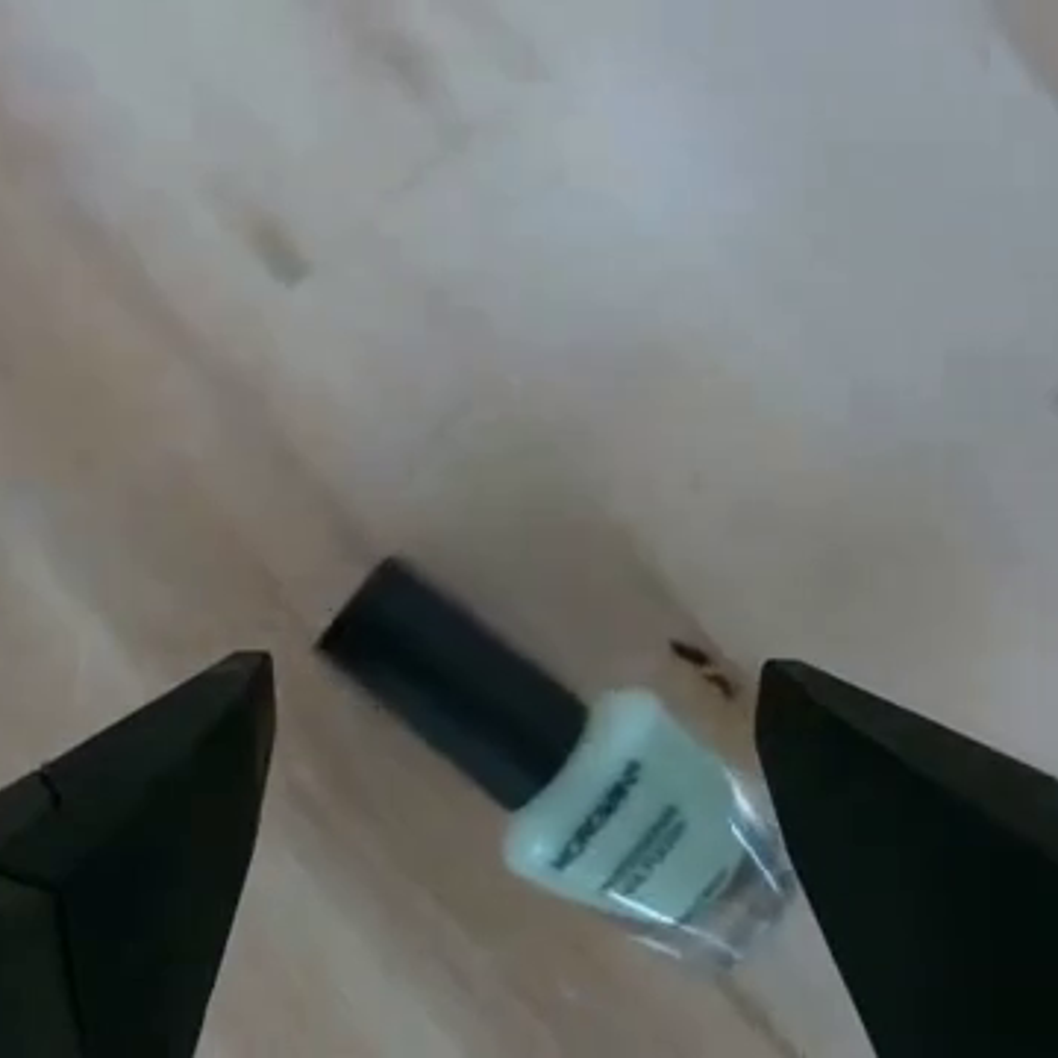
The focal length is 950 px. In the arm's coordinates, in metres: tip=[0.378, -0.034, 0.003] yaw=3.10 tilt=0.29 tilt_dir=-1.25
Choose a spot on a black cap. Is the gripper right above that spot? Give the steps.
Black cap: at (480, 703)
Where the gripper would land: (517, 671)
Offset right in the picture ≈ -0.005 m
Offset up in the picture ≈ -0.004 m
Picture right, in the arm's axes = (cos(yaw), sin(yaw)) = (cos(3.10), sin(3.10)) = (-0.999, 0.042)
Picture up, in the arm's axes = (-sin(yaw), cos(yaw)) = (-0.042, -0.999)
Move = offset right · picture right + offset up · picture up = -0.005 · (-0.999, 0.042) + (-0.004) · (-0.042, -0.999) = (0.005, 0.004) m
New position = tip + move = (0.378, -0.034) + (0.005, 0.004) = (0.383, -0.030) m
Length of the move = √(0.005² + 0.004²) = 0.006 m
Lined up (within 0.02 m)? 0.006 < 0.02, so yes
